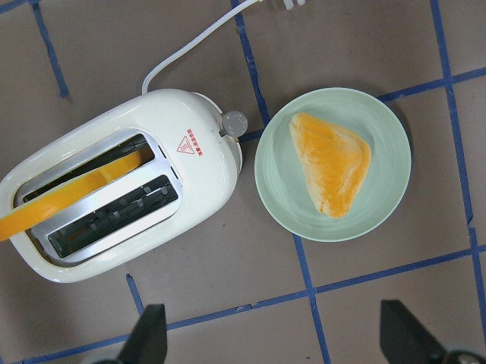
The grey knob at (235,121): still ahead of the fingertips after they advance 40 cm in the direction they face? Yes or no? No
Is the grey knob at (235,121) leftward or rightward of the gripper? Left, I think.
